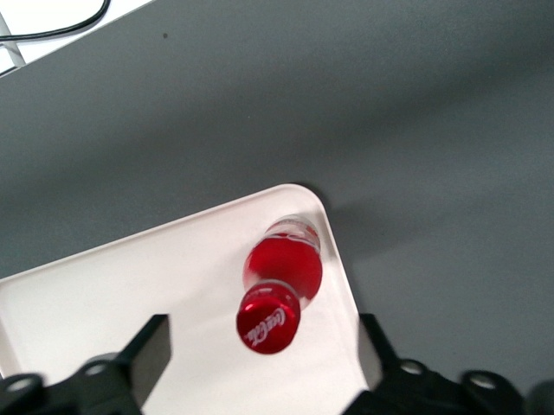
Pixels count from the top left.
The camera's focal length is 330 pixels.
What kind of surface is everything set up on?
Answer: It's a plain, dark gray surface.
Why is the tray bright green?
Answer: It's not green; it's whitish.
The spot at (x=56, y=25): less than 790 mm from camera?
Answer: yes
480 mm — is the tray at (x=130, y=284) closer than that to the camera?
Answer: yes
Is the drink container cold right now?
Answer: I can't tell its temperature from a photo.
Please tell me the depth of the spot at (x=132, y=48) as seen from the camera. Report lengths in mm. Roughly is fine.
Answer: 311 mm
